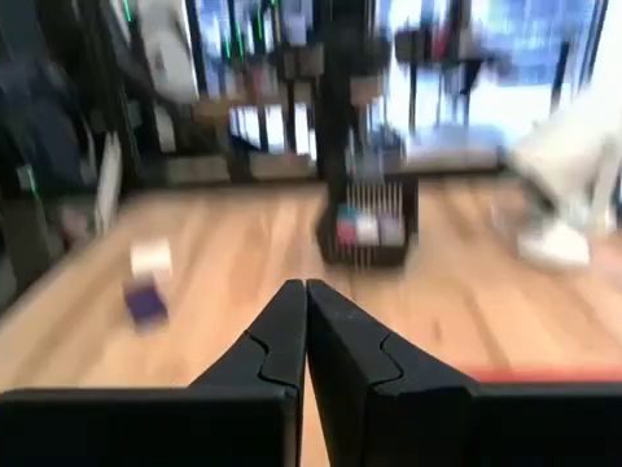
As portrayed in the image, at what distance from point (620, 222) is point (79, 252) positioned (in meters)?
0.71

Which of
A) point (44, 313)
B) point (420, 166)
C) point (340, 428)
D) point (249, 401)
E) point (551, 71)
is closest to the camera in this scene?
point (249, 401)

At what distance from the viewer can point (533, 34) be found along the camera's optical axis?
3732 millimetres

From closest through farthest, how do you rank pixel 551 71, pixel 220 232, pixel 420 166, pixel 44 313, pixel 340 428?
1. pixel 340 428
2. pixel 44 313
3. pixel 220 232
4. pixel 420 166
5. pixel 551 71

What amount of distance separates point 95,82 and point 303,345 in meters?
0.71

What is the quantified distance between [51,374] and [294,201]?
429 mm

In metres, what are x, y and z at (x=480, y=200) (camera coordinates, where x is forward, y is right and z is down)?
(0.648, 0.249, -0.049)

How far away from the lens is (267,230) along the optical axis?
0.60 metres

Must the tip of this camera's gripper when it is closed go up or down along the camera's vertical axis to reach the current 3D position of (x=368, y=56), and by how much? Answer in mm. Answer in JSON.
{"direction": "up", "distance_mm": 217}

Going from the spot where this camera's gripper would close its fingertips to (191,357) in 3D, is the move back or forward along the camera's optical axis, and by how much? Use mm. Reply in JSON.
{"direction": "forward", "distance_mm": 261}

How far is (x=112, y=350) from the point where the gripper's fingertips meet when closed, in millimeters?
341

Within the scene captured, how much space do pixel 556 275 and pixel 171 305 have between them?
1.329 feet

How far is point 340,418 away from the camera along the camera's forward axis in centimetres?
7.4

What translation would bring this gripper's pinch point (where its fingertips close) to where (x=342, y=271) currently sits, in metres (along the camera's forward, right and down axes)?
(0.376, 0.035, 0.026)

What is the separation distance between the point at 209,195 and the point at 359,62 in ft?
1.21

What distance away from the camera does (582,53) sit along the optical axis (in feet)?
12.39

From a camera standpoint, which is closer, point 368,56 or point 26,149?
point 368,56

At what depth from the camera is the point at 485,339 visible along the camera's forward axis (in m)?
0.38

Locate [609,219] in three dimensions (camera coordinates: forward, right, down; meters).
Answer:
(0.539, 0.359, -0.017)

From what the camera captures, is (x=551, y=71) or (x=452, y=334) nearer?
(x=452, y=334)

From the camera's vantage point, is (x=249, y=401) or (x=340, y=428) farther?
(x=340, y=428)

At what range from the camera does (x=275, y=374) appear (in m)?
0.06

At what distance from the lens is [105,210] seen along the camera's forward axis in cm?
65.8

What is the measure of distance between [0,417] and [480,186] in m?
0.73

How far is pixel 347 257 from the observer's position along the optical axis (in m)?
0.47

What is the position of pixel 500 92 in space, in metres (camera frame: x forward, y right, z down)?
(3.866, 1.673, -1.249)

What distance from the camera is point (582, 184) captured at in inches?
20.31
